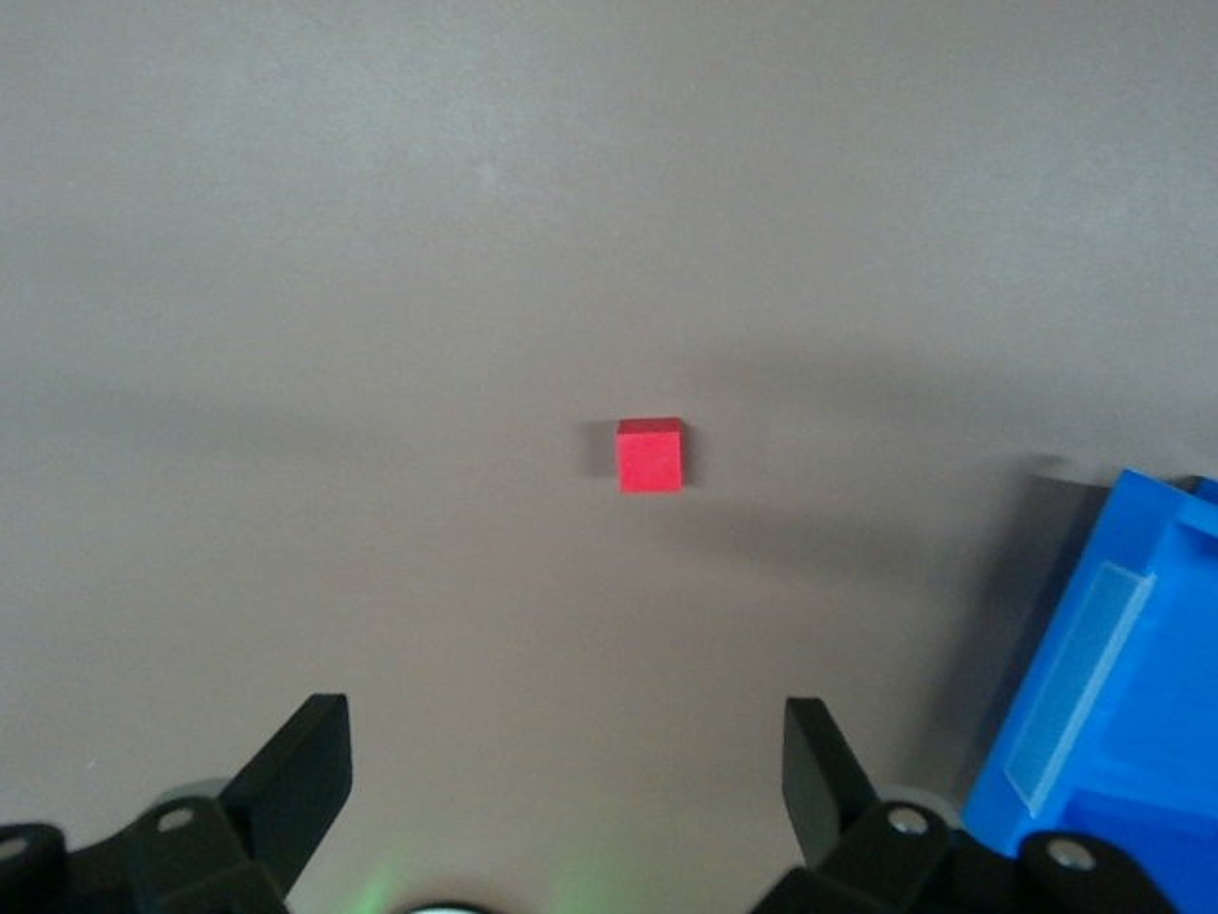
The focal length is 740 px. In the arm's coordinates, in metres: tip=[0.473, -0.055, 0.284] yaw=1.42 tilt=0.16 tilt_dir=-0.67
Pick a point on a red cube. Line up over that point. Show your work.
Red cube: pixel (649, 442)
Where the gripper would land: (632, 473)
Gap right in the image ≈ 0.010 m
Gap up in the image ≈ 0.018 m
Image right, in the arm's axes = (cos(yaw), sin(yaw)) = (cos(1.42), sin(1.42)) = (0.150, 0.989)
Image up, in the arm's axes = (-sin(yaw), cos(yaw)) = (-0.989, 0.150)
Move = gap right × image right + gap up × image up = 0.010 × (0.150, 0.989) + 0.018 × (-0.989, 0.150) = (-0.016, 0.013) m
New position = tip + move = (0.473, -0.055) + (-0.016, 0.013) = (0.457, -0.042) m
Distance to move = √((-0.016)² + 0.013²) = 0.021 m
Lined up before moving (within 0.02 m)? 0.021 ≥ 0.02, so no
